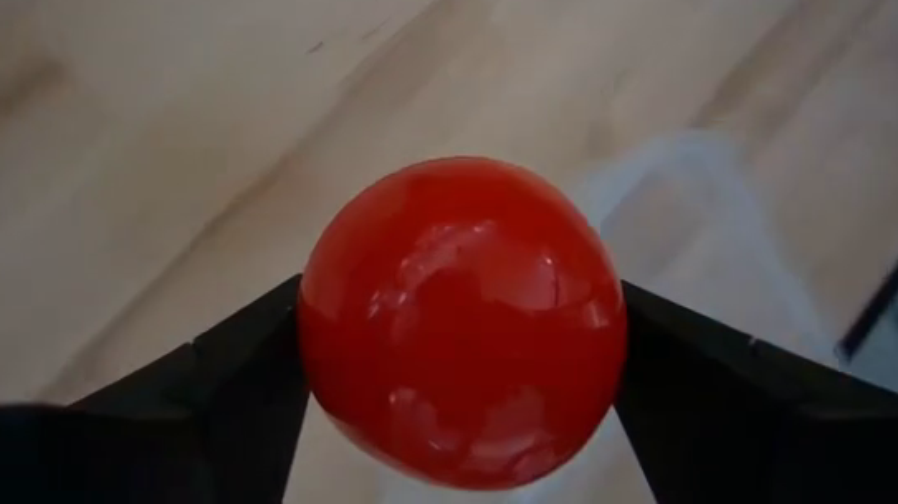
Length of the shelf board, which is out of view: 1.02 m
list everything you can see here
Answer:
A glossy red ball-like object, two black gripper fingers, a pale wood-look surface, a blurry whitish translucent item and a dark thin thing at the right edge.
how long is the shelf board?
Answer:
1.02 m
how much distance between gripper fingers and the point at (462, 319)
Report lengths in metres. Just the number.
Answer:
0.038
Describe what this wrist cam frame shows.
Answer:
A shiny round object is held between two dark gripper fingers above a light wood-grain surface, with something whitish and translucent blurred behind it.
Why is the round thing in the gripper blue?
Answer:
It isn't blue, it's red.
